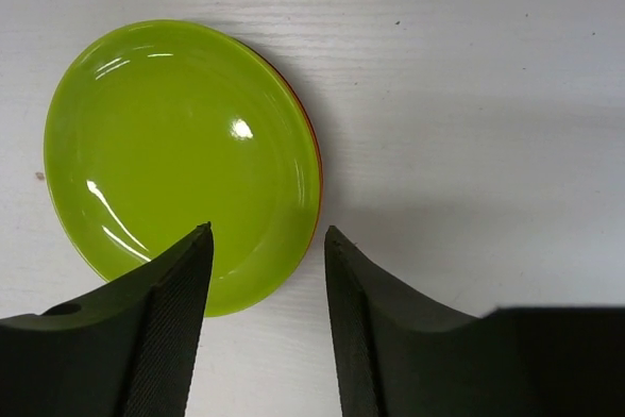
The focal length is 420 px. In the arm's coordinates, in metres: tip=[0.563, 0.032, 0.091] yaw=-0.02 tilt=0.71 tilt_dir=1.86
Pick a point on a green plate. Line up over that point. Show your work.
Green plate: at (176, 132)
Spot straight below the gripper: (301, 200)
Offset right in the picture ≈ -0.071 m
Offset up in the picture ≈ 0.030 m
Picture right, in the arm's axes = (cos(yaw), sin(yaw)) = (cos(-0.02), sin(-0.02)) = (1.000, -0.020)
Picture up, in the arm's axes = (-sin(yaw), cos(yaw)) = (0.020, 1.000)
Move = offset right · picture right + offset up · picture up = -0.071 · (1.000, -0.020) + 0.030 · (0.020, 1.000) = (-0.070, 0.031) m
New position = tip + move = (0.563, 0.032) + (-0.070, 0.031) = (0.493, 0.063) m
Distance to move = √((-0.070)² + 0.031²) = 0.077 m
Lined up already (within 0.02 m)? 0.077 ≥ 0.02, so no
